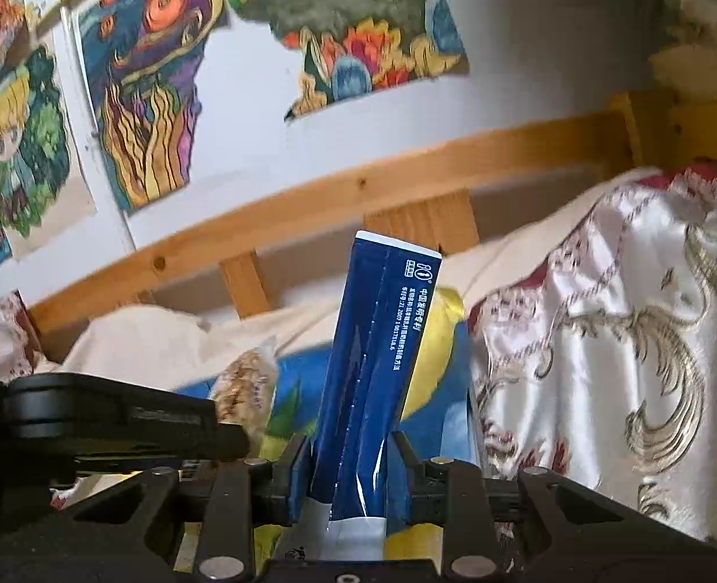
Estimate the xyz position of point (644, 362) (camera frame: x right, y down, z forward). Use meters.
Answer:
(0.159, 0.034, 0.197)

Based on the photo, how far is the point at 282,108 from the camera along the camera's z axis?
51.2cm

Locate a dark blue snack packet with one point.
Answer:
(379, 358)

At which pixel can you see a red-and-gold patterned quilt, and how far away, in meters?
(632, 346), 0.218 meters

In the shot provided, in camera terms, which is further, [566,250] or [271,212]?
[271,212]

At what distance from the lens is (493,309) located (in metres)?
0.332

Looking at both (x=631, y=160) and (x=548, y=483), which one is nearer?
(x=548, y=483)

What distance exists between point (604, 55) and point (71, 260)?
0.861m

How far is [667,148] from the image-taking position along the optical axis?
363 mm

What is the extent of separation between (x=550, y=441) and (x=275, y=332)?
1.055 feet

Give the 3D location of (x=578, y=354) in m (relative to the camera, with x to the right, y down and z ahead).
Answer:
(0.131, 0.034, 0.229)

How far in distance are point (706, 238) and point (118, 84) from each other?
70.4 centimetres

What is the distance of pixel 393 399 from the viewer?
13.5 centimetres

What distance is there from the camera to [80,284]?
562mm

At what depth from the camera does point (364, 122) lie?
505 mm

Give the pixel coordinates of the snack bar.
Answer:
(246,387)

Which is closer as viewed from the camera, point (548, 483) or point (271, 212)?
point (548, 483)

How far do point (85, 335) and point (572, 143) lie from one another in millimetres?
652

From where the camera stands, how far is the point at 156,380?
0.458m

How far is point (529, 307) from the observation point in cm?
32.1
